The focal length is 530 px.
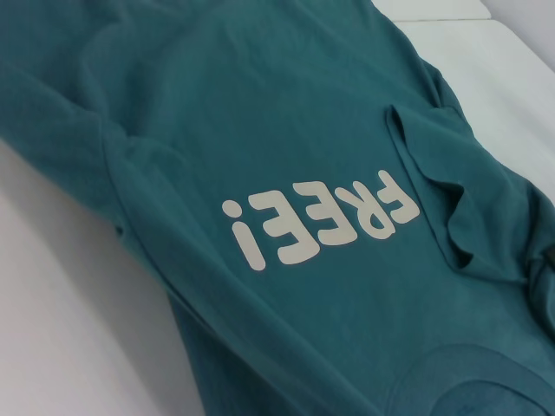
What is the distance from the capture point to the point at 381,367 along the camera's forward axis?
30.5 cm

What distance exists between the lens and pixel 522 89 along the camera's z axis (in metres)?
0.668

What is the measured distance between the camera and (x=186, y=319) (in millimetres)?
267

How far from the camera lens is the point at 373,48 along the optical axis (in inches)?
21.15

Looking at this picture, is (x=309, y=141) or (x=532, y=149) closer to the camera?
(x=309, y=141)

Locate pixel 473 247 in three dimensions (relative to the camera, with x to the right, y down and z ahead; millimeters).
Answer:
(152, 27, 401)

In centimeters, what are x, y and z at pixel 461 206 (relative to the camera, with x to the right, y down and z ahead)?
(15.0, -0.4, 42.0)

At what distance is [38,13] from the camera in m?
0.356

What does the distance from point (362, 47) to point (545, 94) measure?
1.024ft

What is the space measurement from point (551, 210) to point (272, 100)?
24.5 cm

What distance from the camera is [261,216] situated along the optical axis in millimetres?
334

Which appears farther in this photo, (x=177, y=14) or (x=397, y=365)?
(x=177, y=14)

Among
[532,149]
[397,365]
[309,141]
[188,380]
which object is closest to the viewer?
[188,380]

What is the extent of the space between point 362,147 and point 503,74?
34.4 centimetres

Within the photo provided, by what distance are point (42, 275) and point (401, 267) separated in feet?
0.745

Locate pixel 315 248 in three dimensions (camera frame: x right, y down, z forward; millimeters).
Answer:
(28, 24, 338)

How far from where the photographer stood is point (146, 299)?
0.887ft

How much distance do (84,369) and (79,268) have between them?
0.052 meters

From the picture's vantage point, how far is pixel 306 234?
34.2 cm

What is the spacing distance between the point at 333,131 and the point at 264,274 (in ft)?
0.538

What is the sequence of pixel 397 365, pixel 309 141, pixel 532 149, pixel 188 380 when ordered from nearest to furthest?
pixel 188 380 → pixel 397 365 → pixel 309 141 → pixel 532 149

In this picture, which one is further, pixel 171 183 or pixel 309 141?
pixel 309 141

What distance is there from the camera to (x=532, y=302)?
1.323ft
